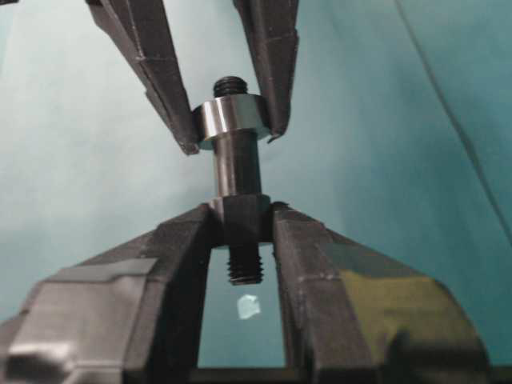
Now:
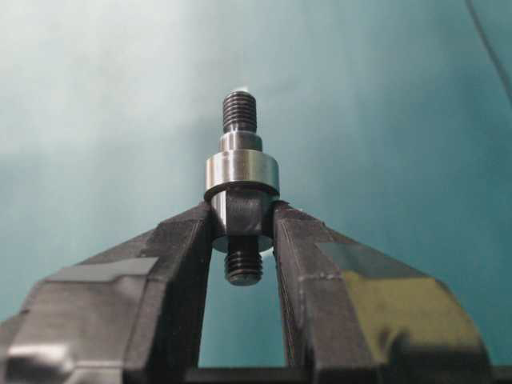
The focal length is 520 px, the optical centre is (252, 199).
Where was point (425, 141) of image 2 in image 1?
[391, 199]
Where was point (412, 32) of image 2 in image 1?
[375, 102]
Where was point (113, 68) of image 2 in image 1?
[104, 144]
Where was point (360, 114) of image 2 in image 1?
[331, 178]
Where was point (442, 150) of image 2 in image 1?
[406, 207]
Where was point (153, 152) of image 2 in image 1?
[141, 220]
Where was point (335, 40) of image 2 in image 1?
[306, 112]
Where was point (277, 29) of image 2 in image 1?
hidden
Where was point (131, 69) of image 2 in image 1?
[121, 145]
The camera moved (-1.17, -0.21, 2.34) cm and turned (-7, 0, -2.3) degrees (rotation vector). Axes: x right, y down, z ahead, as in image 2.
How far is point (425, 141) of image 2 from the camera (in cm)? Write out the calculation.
Same point in image 1: (391, 199)
Lens distortion: small
Without the rotation = (391, 199) rotated by (7, 0, 2.3) degrees = (393, 141)
Shift in x = 393 - 425 = -32 px
Pixels from centre = 393 - 252 = 141 px
Depth = (focal length * move right - pixels from centre * move ahead) / shift = (520 * (-1.17) - 141 * 2.34) / (-32) = (-608.4 - 329.94) / (-32) = -938.34 / (-32) = 29.3 cm
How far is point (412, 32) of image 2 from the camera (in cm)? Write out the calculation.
Same point in image 1: (375, 102)
Lens distortion: small
Without the rotation = (375, 102) rotated by (7, 0, 2.3) degrees = (384, 40)
Shift in x = 384 - 412 = -28 px
Pixels from centre = 384 - 252 = 132 px
Depth = (focal length * move right - pixels from centre * move ahead) / shift = (520 * (-1.17) - 132 * 2.34) / (-28) = (-608.4 - 308.88) / (-28) = -917.28 / (-28) = 32.8 cm
